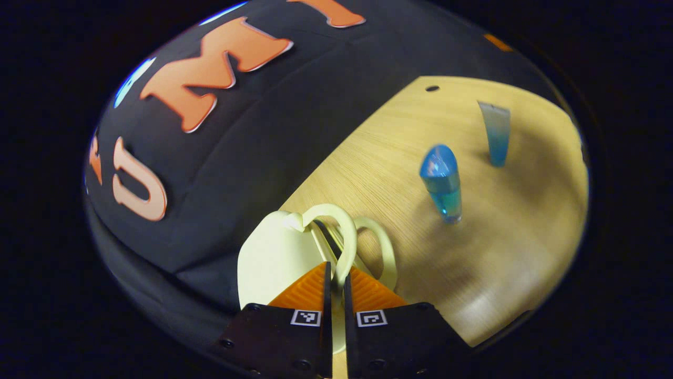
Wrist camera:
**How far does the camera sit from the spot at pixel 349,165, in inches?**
The spot at pixel 349,165 sits about 16.4 inches away.

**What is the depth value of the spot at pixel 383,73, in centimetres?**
About 41.0 centimetres.

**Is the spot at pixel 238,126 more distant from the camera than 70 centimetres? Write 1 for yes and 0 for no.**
0

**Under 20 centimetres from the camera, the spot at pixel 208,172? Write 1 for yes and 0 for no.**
0

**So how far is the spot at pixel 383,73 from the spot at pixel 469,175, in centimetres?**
approx 47.3 centimetres

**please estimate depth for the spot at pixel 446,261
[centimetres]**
The spot at pixel 446,261 sits about 15.6 centimetres away.

